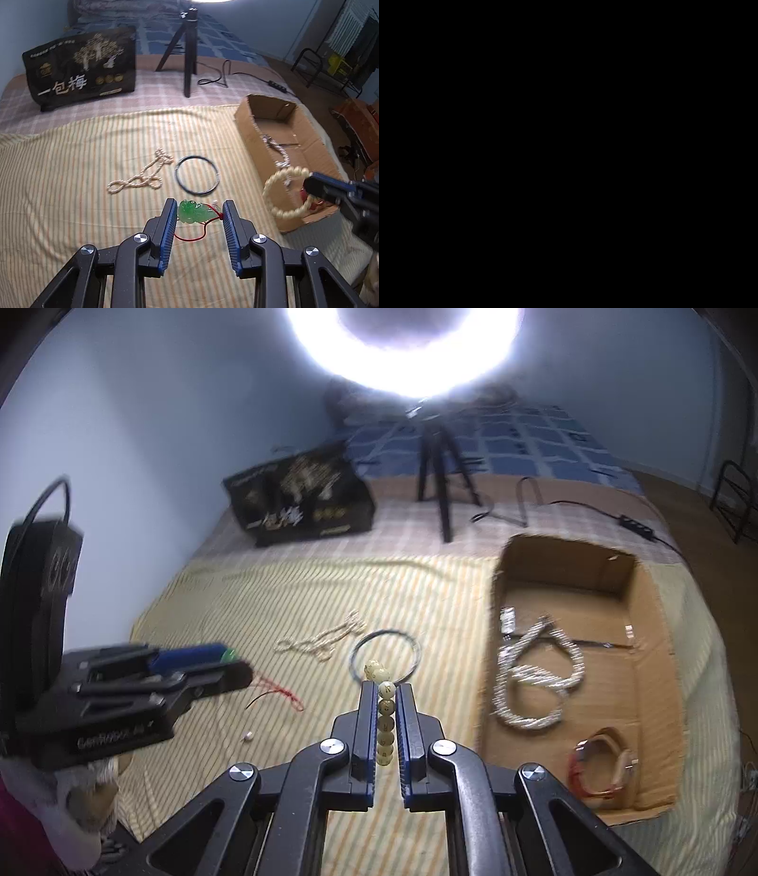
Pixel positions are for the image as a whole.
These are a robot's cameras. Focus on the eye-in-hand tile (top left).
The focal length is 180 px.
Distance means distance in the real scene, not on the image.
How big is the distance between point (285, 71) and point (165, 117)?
186.7 cm

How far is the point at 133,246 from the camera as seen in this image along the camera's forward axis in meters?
0.071

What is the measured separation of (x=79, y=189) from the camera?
226 millimetres

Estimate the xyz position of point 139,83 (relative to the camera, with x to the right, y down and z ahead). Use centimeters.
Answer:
(-11.9, -16.7, 39.2)

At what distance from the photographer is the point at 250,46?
64.73 inches

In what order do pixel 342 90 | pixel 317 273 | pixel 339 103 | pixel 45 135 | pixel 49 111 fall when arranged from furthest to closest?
1. pixel 342 90
2. pixel 339 103
3. pixel 49 111
4. pixel 45 135
5. pixel 317 273

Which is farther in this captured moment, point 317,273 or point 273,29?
point 273,29

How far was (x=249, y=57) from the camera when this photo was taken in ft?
2.294

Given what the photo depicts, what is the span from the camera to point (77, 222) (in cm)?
20.0

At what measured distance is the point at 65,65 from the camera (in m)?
0.250

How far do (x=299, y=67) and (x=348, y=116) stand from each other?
104.3cm

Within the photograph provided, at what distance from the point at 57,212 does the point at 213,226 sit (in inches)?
9.05

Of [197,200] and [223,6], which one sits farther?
[223,6]

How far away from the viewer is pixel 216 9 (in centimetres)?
124.5

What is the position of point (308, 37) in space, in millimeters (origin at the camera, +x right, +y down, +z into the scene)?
(1450, -1475, 1502)

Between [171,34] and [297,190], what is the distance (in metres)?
0.790

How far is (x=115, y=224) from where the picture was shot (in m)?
0.213

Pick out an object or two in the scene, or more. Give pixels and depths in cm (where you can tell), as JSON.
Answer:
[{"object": "yellow striped cloth", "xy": [53, 208], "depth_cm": 19.7}, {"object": "cream bead bracelet", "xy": [286, 192]}, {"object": "carved green jade pendant", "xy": [195, 212], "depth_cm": 11.9}]
